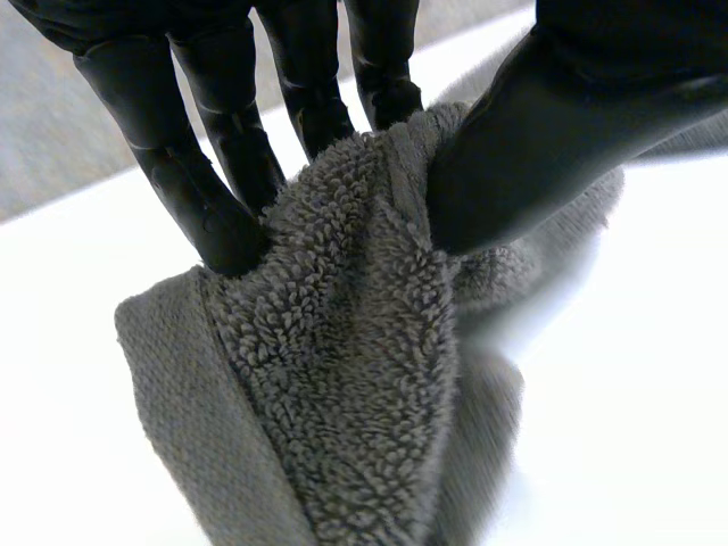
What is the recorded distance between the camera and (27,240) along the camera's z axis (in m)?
0.52

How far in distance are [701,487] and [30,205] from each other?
29.95 inches

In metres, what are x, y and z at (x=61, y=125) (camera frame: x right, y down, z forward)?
(-0.397, -0.198, 0.579)

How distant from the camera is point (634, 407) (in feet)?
0.82

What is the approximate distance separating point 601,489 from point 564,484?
1.8 centimetres

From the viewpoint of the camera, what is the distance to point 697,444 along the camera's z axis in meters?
0.24

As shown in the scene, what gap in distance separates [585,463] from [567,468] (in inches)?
0.40

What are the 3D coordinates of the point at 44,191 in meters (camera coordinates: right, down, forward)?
(-0.437, -0.116, 0.604)

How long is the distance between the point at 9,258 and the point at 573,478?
1.891ft

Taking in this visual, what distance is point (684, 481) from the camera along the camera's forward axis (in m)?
0.22

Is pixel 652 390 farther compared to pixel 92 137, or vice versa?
pixel 92 137

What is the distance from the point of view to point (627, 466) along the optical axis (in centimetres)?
23.1

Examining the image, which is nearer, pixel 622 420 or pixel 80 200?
pixel 622 420

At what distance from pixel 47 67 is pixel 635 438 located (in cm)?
71.1

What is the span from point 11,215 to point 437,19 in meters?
0.70

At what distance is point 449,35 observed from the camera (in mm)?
748

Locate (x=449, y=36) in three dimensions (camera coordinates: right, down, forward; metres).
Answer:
(0.142, -0.403, 0.745)

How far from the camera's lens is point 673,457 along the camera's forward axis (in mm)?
232

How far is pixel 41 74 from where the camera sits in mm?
548

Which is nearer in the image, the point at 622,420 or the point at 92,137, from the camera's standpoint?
the point at 622,420

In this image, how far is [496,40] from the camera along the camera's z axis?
691 mm
